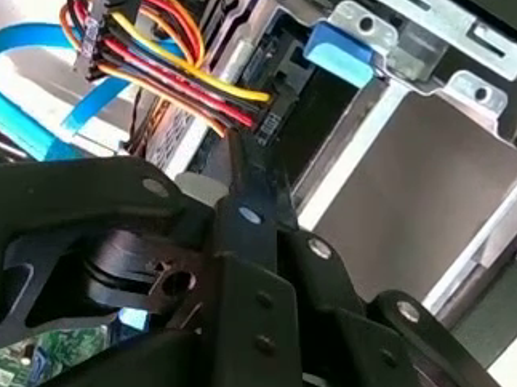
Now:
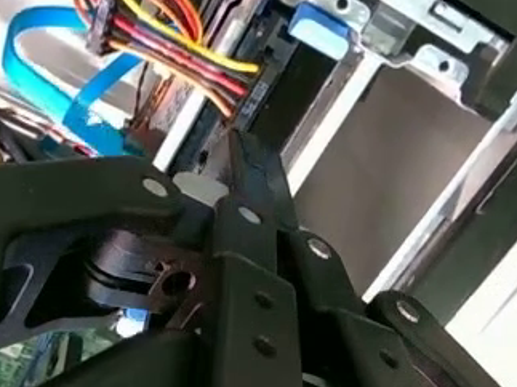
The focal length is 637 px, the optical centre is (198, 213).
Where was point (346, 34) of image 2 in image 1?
[369, 59]
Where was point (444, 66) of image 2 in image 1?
[480, 94]
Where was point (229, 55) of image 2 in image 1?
[235, 80]
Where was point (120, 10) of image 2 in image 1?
[112, 30]
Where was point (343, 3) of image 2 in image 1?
[367, 24]
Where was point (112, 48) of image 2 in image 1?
[102, 73]
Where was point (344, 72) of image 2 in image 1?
[366, 101]
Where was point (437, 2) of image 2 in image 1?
[477, 23]
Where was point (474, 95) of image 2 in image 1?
[514, 126]
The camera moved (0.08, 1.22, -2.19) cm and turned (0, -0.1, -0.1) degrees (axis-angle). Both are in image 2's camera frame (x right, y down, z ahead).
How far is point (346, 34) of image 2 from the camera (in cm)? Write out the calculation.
Match in image 1: (369, 59)
Lens distortion: small
Without the rotation = (369, 59) rotated by (0, 0.1, 0.1) degrees = (370, 59)
Disparity in y = 59 - 34 = 25 px
Pixels from centre = 59 - 213 = -154 px
Depth = (focal length * move down - pixels from centre * move ahead) / disparity = (637 * 1.22 - (-154) * (-2.19)) / 25 = (777.14 - 337.26) / 25 = 439.88 / 25 = 17.6 cm
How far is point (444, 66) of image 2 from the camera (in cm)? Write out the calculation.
Match in image 1: (480, 94)
Lens distortion: small
Without the rotation = (480, 94) rotated by (0, 0.1, 0.1) degrees = (482, 94)
Disparity in x = 482 - 444 = 38 px
Pixels from centre = 482 - 198 = 284 px
Depth = (focal length * move right - pixels from centre * move ahead) / disparity = (637 * 0.08 - 284 * (-2.19)) / 38 = (50.96 - (-621.96)) / 38 = 672.92 / 38 = 17.7 cm
